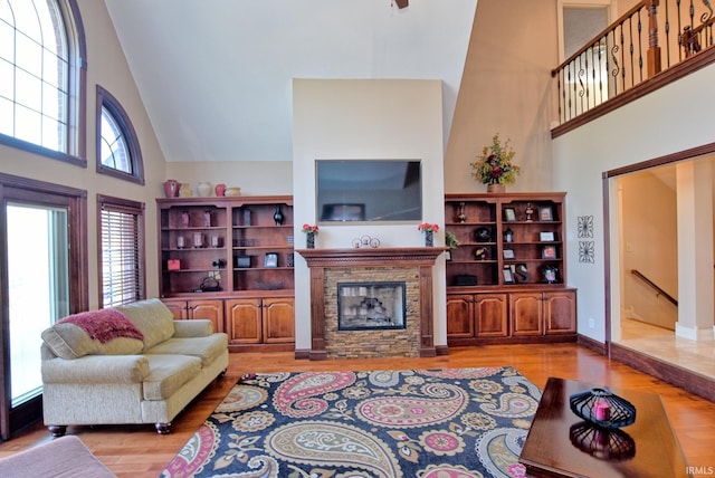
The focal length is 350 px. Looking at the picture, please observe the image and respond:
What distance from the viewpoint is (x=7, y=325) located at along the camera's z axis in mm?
2838

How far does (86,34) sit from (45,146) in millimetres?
1476

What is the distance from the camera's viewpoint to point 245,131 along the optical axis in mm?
5234

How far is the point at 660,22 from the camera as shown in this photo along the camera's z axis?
19.4 ft

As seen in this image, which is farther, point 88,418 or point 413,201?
point 413,201

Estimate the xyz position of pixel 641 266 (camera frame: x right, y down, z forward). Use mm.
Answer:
(4986, 480, 6164)

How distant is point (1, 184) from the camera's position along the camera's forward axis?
2.78 m

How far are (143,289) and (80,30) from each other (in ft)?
10.0

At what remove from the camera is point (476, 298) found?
16.7 ft

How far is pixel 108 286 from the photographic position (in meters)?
4.11

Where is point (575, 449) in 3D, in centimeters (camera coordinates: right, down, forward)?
(114, 110, 184)

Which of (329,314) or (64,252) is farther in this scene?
(329,314)

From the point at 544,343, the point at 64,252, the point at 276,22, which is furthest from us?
the point at 544,343

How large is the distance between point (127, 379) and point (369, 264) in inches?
110

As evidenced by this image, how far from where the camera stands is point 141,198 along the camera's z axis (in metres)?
4.76

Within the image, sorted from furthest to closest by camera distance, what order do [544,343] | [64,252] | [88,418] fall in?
[544,343], [64,252], [88,418]

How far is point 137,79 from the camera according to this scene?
185 inches

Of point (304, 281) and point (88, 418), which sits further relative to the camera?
point (304, 281)

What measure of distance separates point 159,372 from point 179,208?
10.4ft

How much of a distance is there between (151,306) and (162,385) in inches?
55.3

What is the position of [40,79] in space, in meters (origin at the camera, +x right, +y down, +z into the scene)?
(-2.98, -1.50, 3.30)

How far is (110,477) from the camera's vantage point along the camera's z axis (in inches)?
64.9

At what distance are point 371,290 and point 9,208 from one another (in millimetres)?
3698
